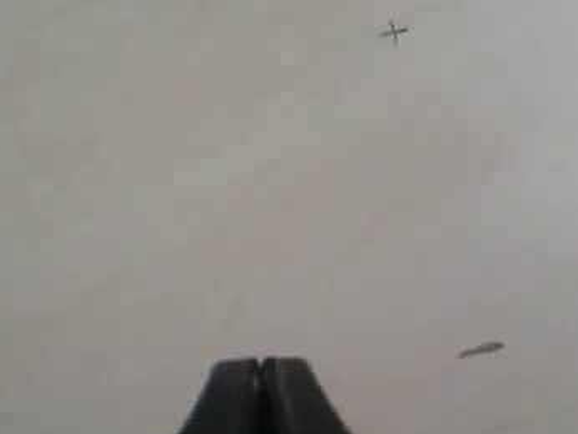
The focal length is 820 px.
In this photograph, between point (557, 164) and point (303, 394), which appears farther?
point (557, 164)

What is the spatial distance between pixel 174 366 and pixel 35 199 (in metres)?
0.062

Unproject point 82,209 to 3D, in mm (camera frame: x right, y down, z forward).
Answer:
(-59, -2, 232)

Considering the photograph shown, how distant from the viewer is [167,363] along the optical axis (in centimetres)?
22.2

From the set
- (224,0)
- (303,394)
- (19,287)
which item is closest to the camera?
(303,394)

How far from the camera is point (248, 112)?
0.255 meters

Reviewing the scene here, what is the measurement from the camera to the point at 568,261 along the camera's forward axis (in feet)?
0.850

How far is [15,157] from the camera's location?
234 mm

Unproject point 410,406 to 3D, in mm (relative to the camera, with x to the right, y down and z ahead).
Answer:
(33, 53, 232)

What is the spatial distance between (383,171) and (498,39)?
2.70 inches

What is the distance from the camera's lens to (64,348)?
21.8 cm

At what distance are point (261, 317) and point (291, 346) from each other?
0.012 meters

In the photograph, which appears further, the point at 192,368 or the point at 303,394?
the point at 192,368

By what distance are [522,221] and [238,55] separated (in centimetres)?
10.3

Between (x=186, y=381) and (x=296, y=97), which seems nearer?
(x=186, y=381)

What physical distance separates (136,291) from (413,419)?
0.277 ft

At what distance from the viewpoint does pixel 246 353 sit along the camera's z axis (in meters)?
0.228

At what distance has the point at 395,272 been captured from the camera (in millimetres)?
246

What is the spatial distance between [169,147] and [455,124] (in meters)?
0.093

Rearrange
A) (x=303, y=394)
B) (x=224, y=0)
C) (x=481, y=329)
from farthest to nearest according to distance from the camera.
(x=224, y=0), (x=481, y=329), (x=303, y=394)

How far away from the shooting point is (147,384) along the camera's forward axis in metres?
0.219

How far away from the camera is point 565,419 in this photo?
0.240m

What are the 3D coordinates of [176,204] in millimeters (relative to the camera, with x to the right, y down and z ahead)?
(-33, -4, 239)
